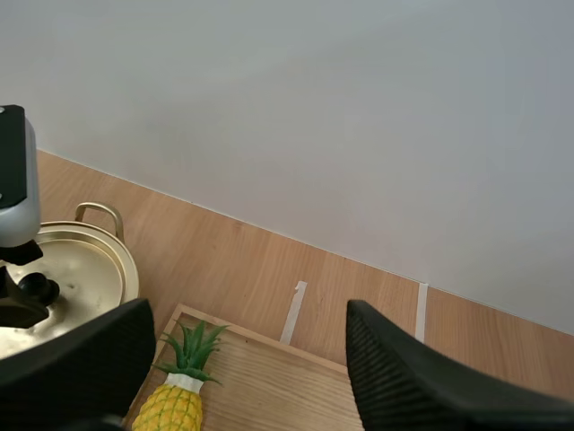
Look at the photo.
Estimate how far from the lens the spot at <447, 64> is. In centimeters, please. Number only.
25.7

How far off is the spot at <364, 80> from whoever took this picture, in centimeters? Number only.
28.6

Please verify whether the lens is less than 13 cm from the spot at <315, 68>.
No.

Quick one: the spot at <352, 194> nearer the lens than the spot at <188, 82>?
No.

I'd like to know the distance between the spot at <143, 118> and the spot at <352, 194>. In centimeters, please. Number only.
25.6

